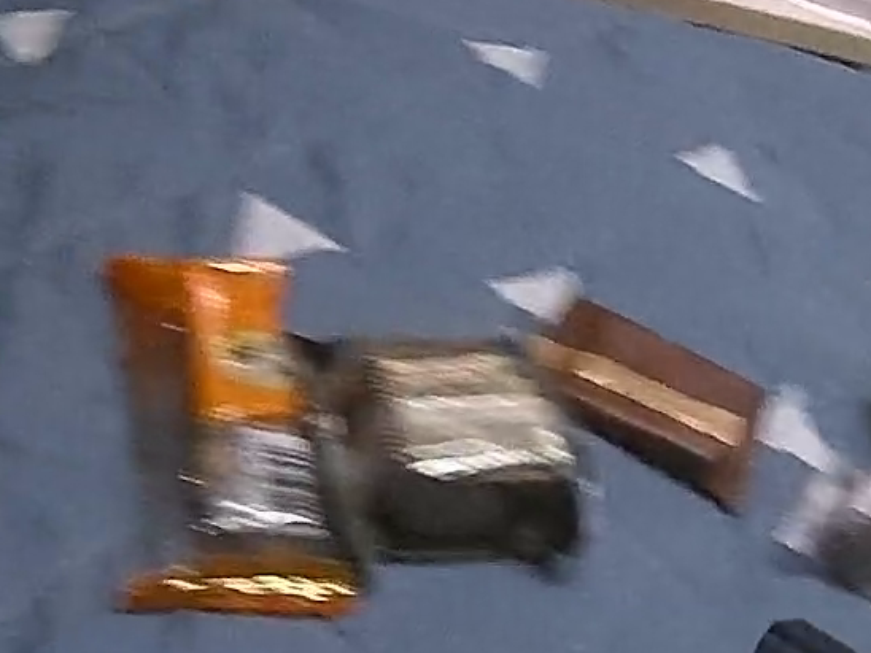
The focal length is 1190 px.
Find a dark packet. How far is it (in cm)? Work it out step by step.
Location: (466, 452)
Opposite edges: (344, 451), (578, 454)
Span in pixels = sqrt((578 - 344)^2 + (454 - 451)^2) = 234 px
True span: about 6.8 cm
Distance from the camera = focal length * true span / span in pixels = 1190 * 6.8 / 234 = 34.6 cm
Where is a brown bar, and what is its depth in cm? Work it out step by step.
Location: (657, 399)
Opposite edges: (542, 332), (753, 453)
Span in pixels = sqrt((753 - 542)^2 + (453 - 332)^2) = 243 px
True span: about 8.4 cm
Distance from the camera = focal length * true span / span in pixels = 1190 * 8.4 / 243 = 41.1 cm
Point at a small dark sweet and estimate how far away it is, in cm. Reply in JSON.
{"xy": [855, 539], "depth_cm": 36.3}
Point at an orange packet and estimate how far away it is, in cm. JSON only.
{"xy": [228, 436], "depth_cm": 31.2}
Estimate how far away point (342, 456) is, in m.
0.325
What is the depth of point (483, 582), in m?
0.338
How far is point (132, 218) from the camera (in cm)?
40.0
